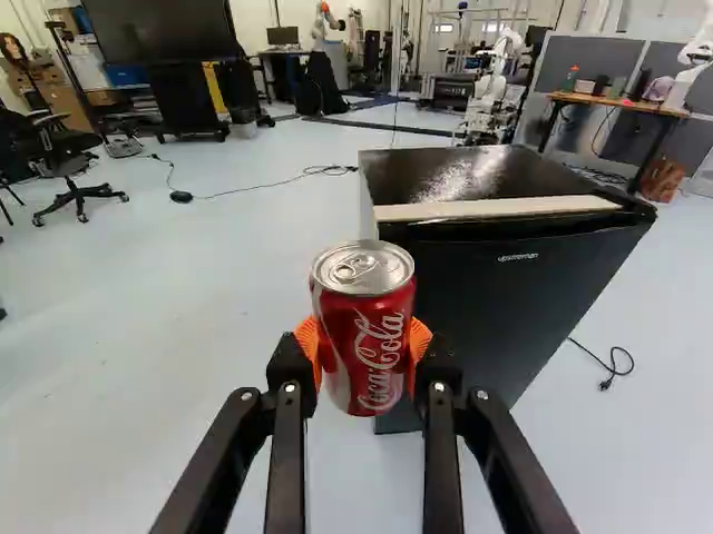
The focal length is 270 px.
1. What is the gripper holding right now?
A red Coca-Cola can.
2. How far is the spot at (133, 226) from me, looking through this camera? Use a full sentence.
The spot at (133, 226) has a depth from the camera of 1.94 meters.
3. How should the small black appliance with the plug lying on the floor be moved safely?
Keep it upright and gather up its loose power cord first so nobody trips on it.
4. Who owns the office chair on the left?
The photo can't show that.
